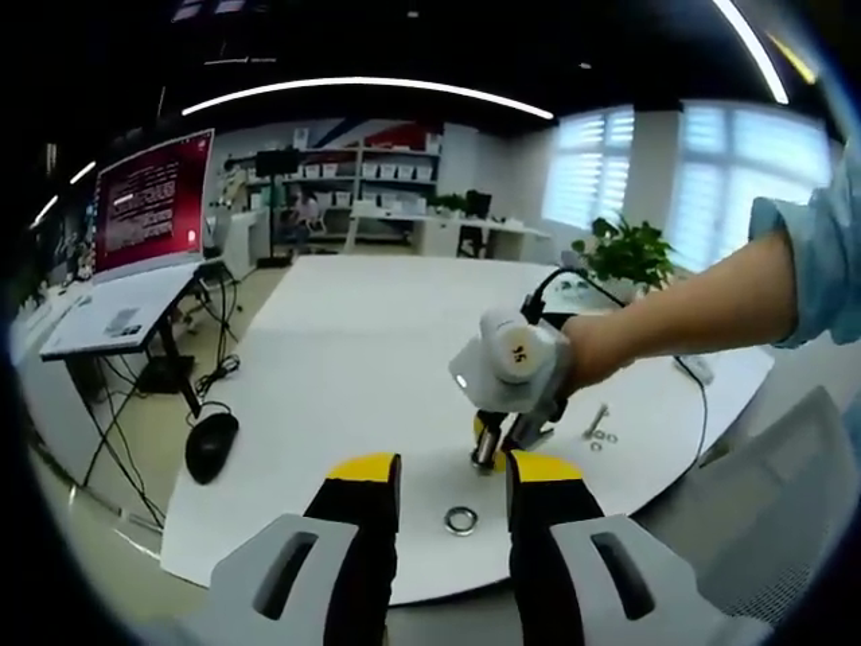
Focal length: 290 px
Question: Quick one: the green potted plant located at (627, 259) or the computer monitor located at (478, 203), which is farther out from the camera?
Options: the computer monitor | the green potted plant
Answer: the computer monitor

